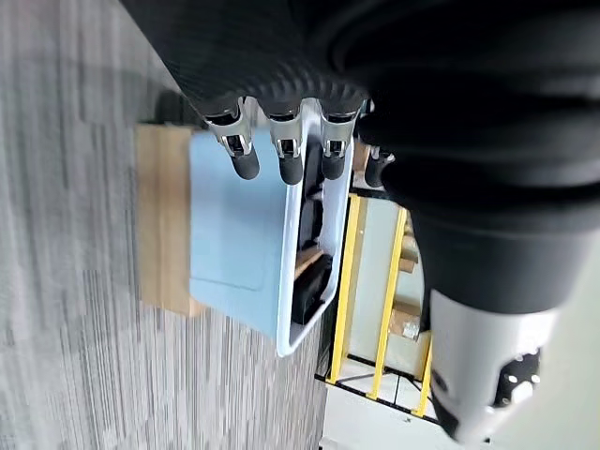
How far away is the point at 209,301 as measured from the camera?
1.889 feet

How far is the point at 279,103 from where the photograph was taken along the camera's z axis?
10.4 cm

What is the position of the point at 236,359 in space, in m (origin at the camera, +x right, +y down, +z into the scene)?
(-0.262, 0.441, 1.102)

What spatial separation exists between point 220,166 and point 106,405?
585mm

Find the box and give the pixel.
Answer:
[240, 233]

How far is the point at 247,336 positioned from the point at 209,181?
78.4cm

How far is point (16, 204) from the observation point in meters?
0.436

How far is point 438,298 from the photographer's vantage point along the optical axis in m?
0.069

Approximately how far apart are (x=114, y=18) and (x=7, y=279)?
46.0 centimetres

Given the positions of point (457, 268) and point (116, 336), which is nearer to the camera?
point (457, 268)

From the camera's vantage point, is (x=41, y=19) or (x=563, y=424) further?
(x=563, y=424)

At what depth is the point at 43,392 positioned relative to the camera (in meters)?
0.518

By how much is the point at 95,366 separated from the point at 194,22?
2.415 feet

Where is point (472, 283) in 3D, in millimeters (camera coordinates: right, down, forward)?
(34, 9, 60)

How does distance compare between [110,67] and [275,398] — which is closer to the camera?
[110,67]

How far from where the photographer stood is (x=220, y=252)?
0.537 metres

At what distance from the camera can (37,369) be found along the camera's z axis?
504 mm

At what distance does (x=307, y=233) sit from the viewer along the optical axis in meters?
0.623
